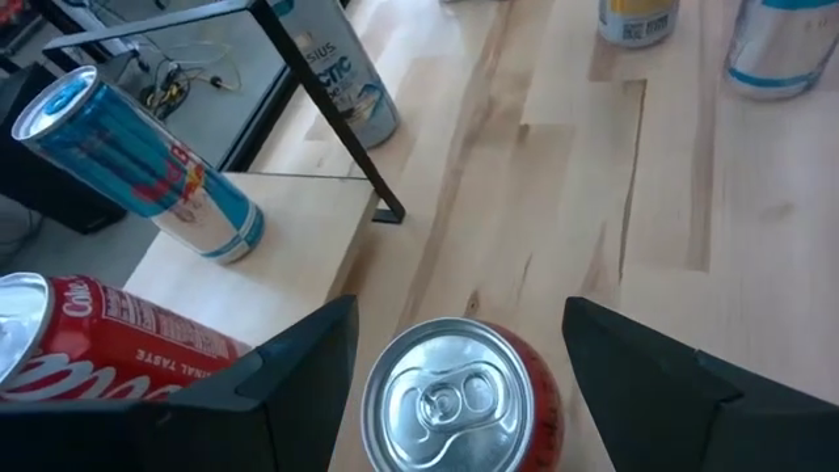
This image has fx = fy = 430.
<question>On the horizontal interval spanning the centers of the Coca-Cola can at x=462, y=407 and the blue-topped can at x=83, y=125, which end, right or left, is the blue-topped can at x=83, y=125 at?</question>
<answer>Left</answer>
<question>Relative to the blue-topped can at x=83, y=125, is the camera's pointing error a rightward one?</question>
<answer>Yes</answer>
